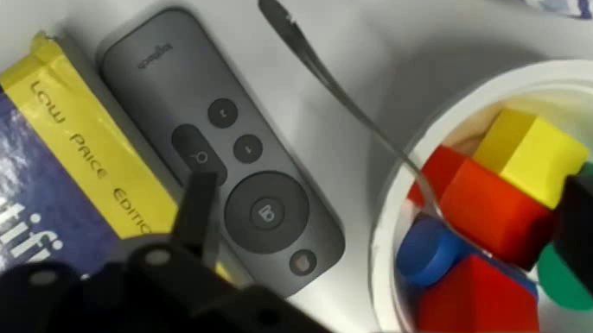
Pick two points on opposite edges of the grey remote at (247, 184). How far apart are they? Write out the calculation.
True span ~ 14.2 cm
Edge pixels: (135, 28), (315, 279)
Apparent span = sqrt((315 - 135)**2 + (279 - 28)**2) = 309 px
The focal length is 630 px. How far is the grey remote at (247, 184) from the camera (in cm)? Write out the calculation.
Distance from the camera = focal length * true span / apparent span = 630 * 14.2 / 309 = 29.0 cm
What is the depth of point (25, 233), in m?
0.232
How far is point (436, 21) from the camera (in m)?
0.290
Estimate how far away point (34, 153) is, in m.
0.227
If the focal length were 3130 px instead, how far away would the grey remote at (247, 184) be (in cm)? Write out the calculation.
Distance from the camera = focal length * true span / apparent span = 3130 * 14.2 / 309 = 143.8 cm
